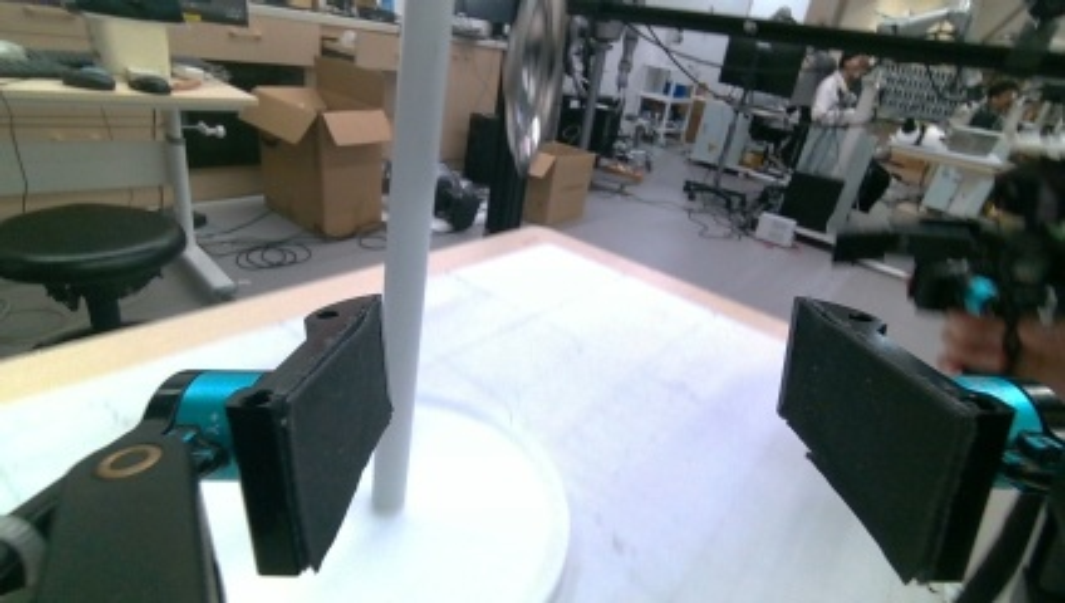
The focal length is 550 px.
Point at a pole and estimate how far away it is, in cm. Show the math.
Location: (410, 252)
Edges: (387, 256), (427, 259)
Size in pixels = sqrt((427 - 387)**2 + (259 - 256)**2) = 40 px
Physical size ~ 1.7 cm
Depth = focal length * physical size / size in pixels = 550 * 1.7 / 40 = 23.4 cm
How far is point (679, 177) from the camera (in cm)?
437.1
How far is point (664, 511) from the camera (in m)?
0.35
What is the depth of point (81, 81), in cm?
121.1
